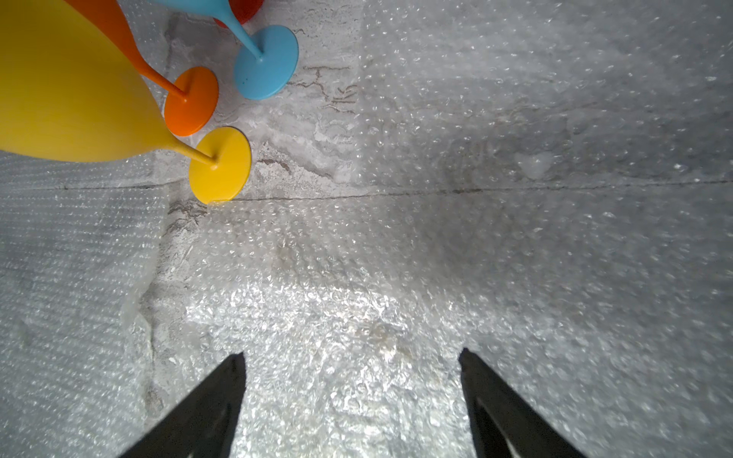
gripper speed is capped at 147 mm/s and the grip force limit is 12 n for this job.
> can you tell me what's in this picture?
a few colourful stemmed goblets sit in the top left over a grey surface covered in bubble wrap, with two dark gripper fingers at the bottom edge.
> Depth to the point at (x=251, y=250), please. In millimeters, please. Number only.
227
> Which lies at a shorter distance from the camera: the point at (x=293, y=143) or the point at (x=116, y=76)?
point at (x=116, y=76)
> Can you tell how much farther the camera is from the point at (x=167, y=187) than from the point at (x=391, y=147) (millimeters)? Number only.
65
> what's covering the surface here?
clear bubble wrap
> Where along the depth axis is the spot near (x=317, y=130), counting from the camera (millimeters)? Number only.
227
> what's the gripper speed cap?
147 mm/s
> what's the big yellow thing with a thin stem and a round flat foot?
it looks like a yellow goblet, partly out of view.
